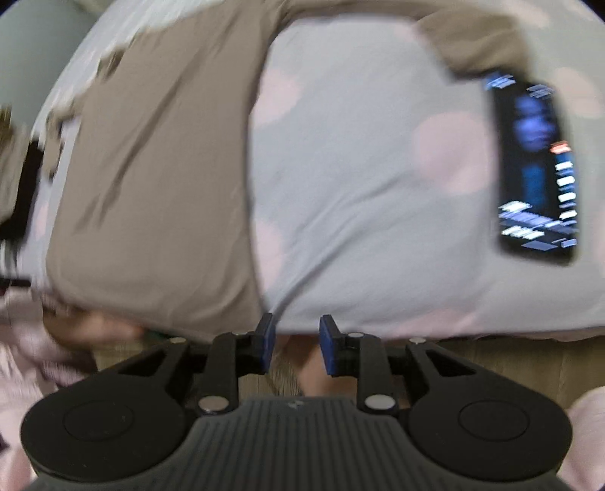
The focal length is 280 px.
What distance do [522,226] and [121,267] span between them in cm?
34.0

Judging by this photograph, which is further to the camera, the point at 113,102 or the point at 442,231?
the point at 113,102

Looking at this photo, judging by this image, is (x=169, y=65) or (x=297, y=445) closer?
(x=297, y=445)

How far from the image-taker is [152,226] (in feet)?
0.764

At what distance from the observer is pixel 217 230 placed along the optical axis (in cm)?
20.8

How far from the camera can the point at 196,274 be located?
8.28 inches

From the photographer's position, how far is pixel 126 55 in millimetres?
354

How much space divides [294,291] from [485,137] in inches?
6.95

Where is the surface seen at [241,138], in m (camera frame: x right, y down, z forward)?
(-0.051, -0.098, 0.220)

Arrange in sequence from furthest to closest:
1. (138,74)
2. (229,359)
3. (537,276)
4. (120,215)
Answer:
(138,74), (120,215), (537,276), (229,359)

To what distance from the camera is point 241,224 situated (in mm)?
205

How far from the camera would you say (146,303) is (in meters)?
0.229

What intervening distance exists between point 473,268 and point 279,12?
0.339 m

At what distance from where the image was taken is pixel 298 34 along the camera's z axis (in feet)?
0.746

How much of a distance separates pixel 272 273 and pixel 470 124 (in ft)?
0.596

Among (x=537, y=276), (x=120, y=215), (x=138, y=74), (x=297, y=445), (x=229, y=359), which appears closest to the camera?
(x=297, y=445)

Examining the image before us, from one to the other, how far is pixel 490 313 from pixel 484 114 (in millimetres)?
144

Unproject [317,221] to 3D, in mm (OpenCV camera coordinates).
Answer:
(10, -23, 189)

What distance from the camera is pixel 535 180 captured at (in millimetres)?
139

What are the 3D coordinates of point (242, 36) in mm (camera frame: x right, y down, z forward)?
(-70, -257, 254)

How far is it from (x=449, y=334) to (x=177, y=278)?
20.9 cm

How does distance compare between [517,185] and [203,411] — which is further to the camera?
[517,185]

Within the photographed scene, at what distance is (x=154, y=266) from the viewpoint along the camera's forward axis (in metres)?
0.227
